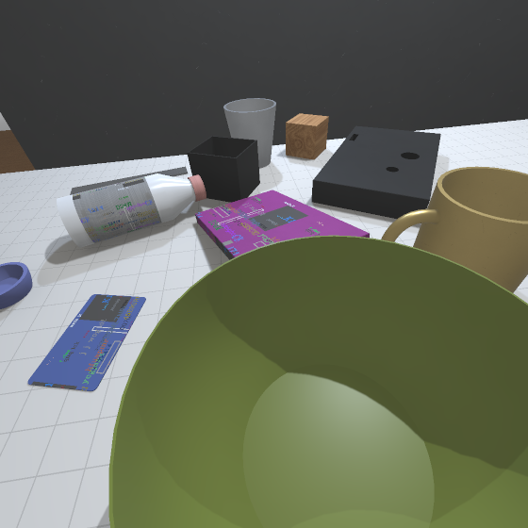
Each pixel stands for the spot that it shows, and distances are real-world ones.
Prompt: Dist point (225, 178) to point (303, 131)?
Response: Around 17.1 centimetres

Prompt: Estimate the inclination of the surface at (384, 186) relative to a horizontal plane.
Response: Around 0 deg

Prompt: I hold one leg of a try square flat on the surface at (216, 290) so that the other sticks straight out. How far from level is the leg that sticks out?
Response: Around 4 deg

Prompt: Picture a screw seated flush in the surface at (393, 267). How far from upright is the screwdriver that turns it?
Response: Around 85 deg

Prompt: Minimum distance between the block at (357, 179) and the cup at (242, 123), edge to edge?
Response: Around 9.8 centimetres

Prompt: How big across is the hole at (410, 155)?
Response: Around 2.4 centimetres

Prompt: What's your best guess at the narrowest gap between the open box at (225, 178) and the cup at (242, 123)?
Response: Around 3.0 centimetres

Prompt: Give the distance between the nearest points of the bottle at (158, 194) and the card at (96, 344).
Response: Around 7.1 centimetres

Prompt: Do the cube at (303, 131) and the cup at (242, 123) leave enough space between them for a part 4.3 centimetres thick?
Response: No

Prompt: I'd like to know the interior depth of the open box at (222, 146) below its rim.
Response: Around 5.9 centimetres

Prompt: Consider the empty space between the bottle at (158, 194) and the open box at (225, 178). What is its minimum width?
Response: Around 0.9 centimetres

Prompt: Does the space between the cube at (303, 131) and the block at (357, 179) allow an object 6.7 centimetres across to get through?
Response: No

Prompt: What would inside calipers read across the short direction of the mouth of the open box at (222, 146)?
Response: Around 5.8 centimetres

